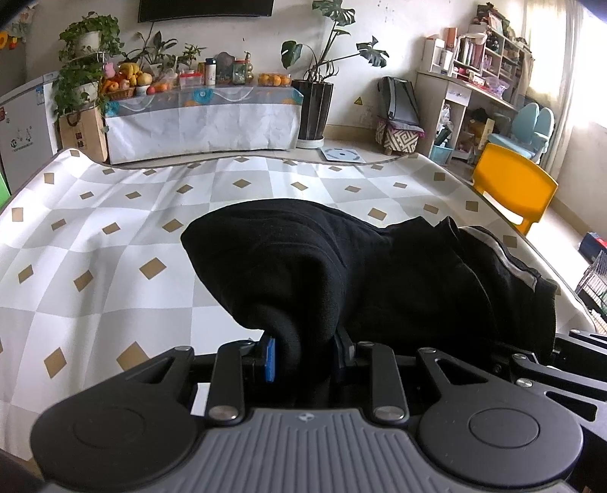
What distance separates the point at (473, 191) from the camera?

~789 millimetres.

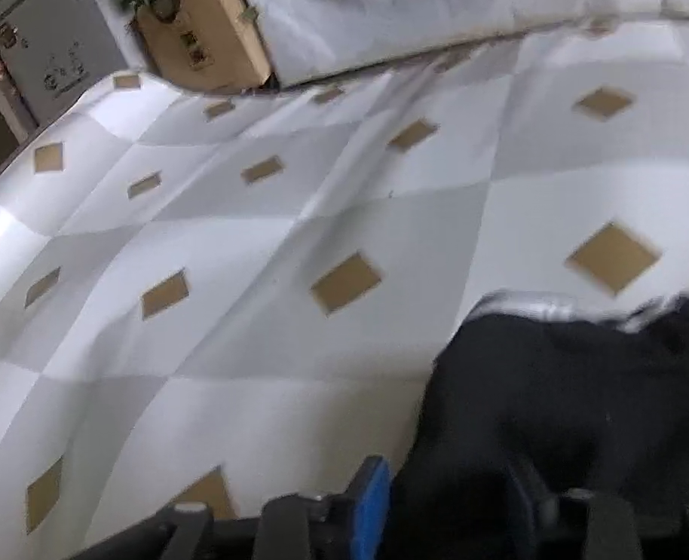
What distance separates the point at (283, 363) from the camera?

~312 millimetres.

